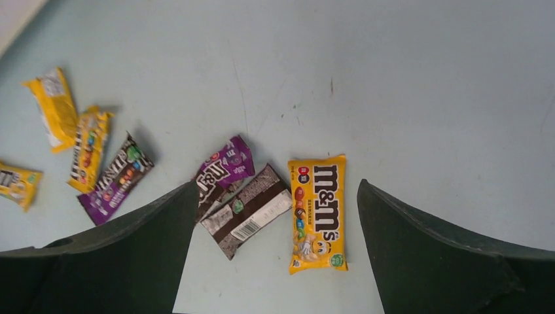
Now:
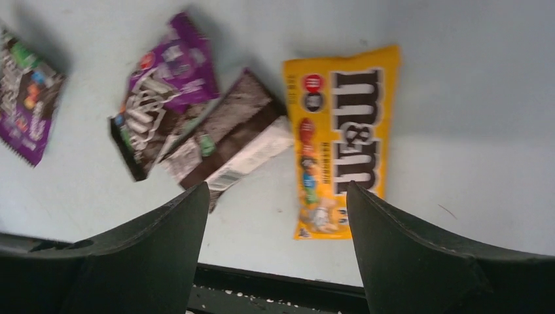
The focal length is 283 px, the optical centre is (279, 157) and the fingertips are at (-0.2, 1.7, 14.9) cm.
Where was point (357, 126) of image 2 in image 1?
[326, 191]
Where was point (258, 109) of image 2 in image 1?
[273, 184]
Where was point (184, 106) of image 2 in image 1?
[227, 184]
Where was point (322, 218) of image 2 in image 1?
[307, 248]
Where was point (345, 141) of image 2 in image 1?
[320, 199]
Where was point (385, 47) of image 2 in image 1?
[338, 155]
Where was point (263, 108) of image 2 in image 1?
[275, 184]
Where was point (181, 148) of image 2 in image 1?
[220, 211]
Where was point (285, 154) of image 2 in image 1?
[286, 213]
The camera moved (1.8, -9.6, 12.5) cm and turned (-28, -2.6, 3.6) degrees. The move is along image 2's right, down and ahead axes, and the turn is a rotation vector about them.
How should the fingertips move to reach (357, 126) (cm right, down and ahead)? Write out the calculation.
Match in image 1: (326, 191)
Lens distortion: small
With the camera's turn undone = (326, 191) rotated by (28, 2.6, -3.6) degrees = (341, 43)
Disparity in y = 43 - 126 = -83 px
Pixels from centre = 43 - 157 = -114 px
Depth = (focal length * move down - pixels from centre * move ahead) / disparity = (283 * (-9.6) - (-114) * 12.5) / (-83) = (-2716.8 - (-1425)) / (-83) = -1291.8 / (-83) = 15.6 cm
Right of the camera = (x - centre x) * depth / focal length = (357 - 279) * 15.6 / 283 = 4.3 cm
Down from the camera = (y - centre y) * depth / focal length = (126 - 157) * 15.6 / 283 = -1.7 cm
Offset = (right, down, depth) - fingertips = (4.3, -1.7, 15.6) - (-0.2, 1.7, 14.9) = (4.5, -3.4, 0.7) cm
Between the fingers? no
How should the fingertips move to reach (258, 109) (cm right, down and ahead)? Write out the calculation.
Match in image 1: (273, 184)
Lens distortion: small
With the camera's turn undone = (273, 184) rotated by (28, 2.6, -3.6) degrees = (283, 39)
Disparity in y = 39 - 109 = -70 px
Pixels from centre = 39 - 157 = -118 px
Depth = (focal length * move down - pixels from centre * move ahead) / disparity = (283 * (-9.6) - (-118) * 12.5) / (-70) = (-2716.8 - (-1475)) / (-70) = -1241.8 / (-70) = 17.7 cm
Right of the camera = (x - centre x) * depth / focal length = (258 - 279) * 17.7 / 283 = -1.3 cm
Down from the camera = (y - centre y) * depth / focal length = (109 - 157) * 17.7 / 283 = -3.0 cm
Offset = (right, down, depth) - fingertips = (-1.3, -3.0, 17.7) - (-0.2, 1.7, 14.9) = (-1.1, -4.7, 2.8) cm
Between the fingers? no
